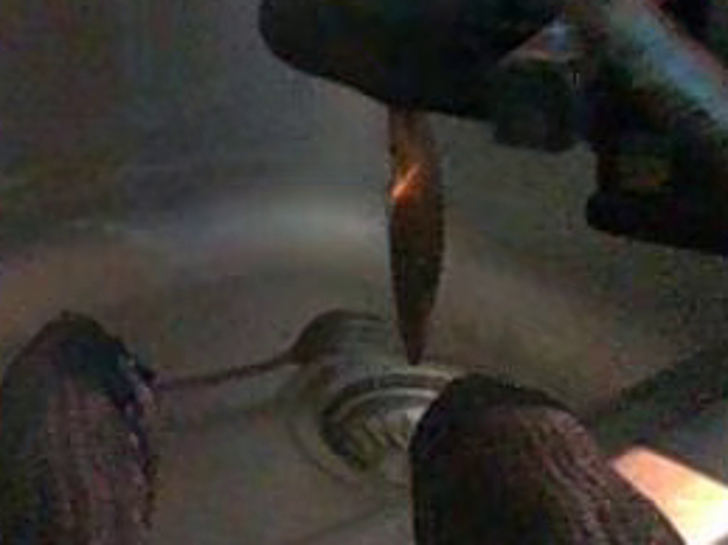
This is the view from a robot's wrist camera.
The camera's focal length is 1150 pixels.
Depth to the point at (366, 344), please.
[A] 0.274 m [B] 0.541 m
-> [B]
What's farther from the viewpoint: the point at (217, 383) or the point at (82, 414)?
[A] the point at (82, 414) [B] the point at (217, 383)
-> [B]
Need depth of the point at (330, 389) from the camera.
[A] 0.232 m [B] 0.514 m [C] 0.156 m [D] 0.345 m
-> [B]
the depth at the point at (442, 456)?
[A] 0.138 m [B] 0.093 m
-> [B]
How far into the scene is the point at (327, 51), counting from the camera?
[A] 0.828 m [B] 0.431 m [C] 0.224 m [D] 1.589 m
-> [C]
